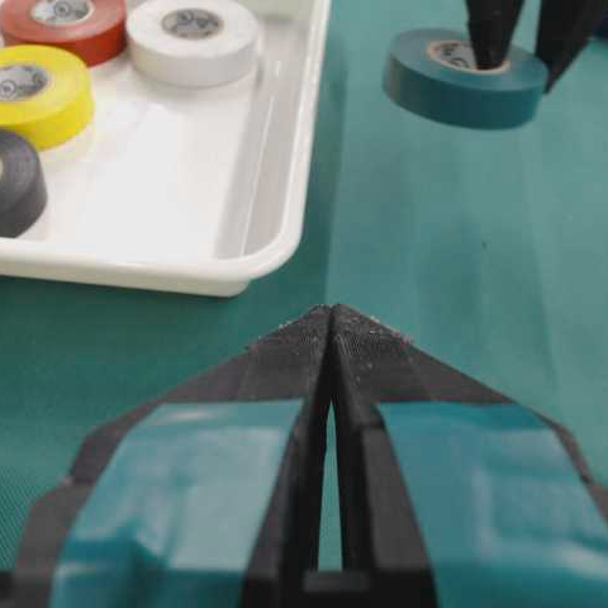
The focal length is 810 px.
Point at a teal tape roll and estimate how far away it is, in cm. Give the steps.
Position in the image: (433, 79)
Edge pixels: (387, 62), (538, 99)
Size in pixels = √((538 − 387)² + (99 − 62)²) = 155 px
True size ≈ 6.1 cm
Depth = focal length × true size / size in pixels = 810 × 6.1 / 155 = 31.9 cm
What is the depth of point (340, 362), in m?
0.099
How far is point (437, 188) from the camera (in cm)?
42.5
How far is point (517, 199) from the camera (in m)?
0.423
